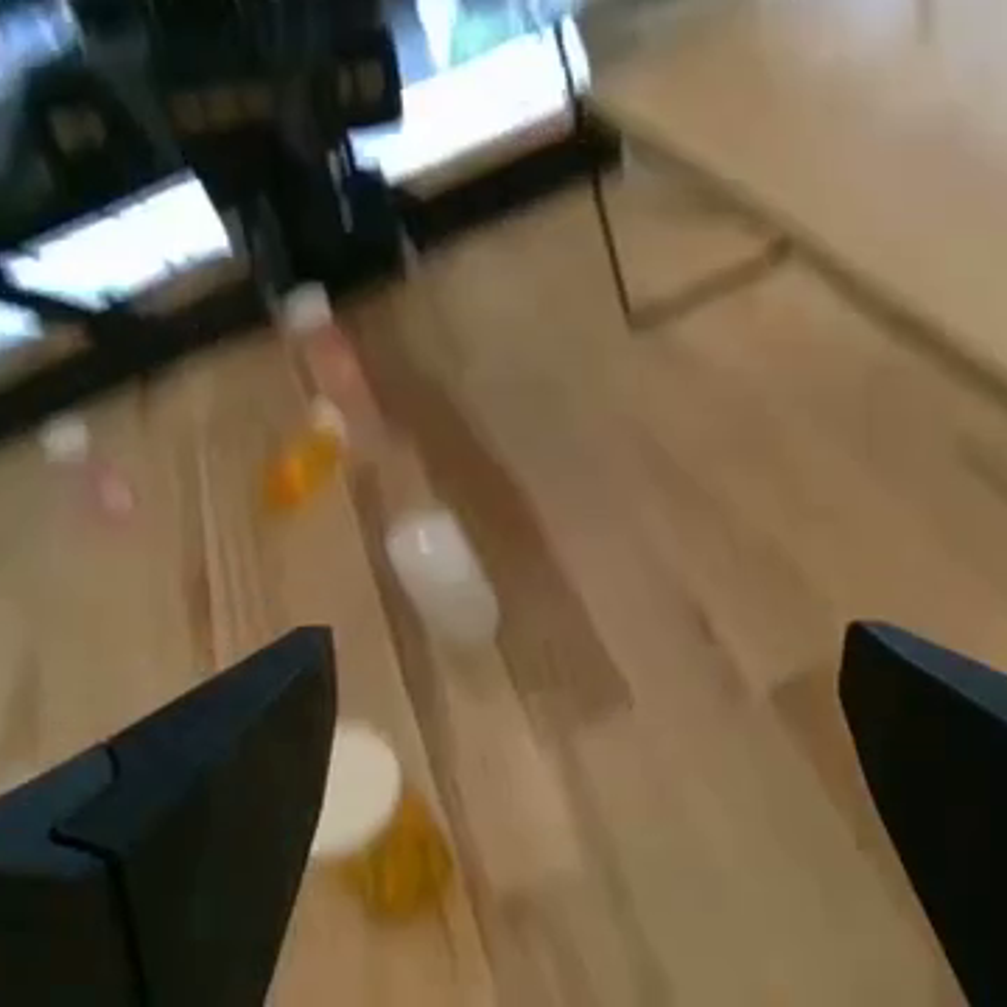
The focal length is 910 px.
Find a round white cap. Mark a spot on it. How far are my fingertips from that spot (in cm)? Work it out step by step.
Where the fingertips would meet: pixel (604, 658), depth ≈ 10.9 cm
Round white cap: pixel (365, 784), depth ≈ 29.2 cm
Forward = object depth - fingertip depth = 29.2 - 10.9 = 18.3 cm
Right of the fingertips ≈ -5.9 cm
Down from the fingertips ≈ 7.2 cm
Total distance = √(forward² + right² + down²) = √(18.3² + (-5.9)² + 7.2²) = 20.5 cm
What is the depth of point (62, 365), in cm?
68.3
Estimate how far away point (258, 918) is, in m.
0.082
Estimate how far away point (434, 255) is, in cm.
68.5
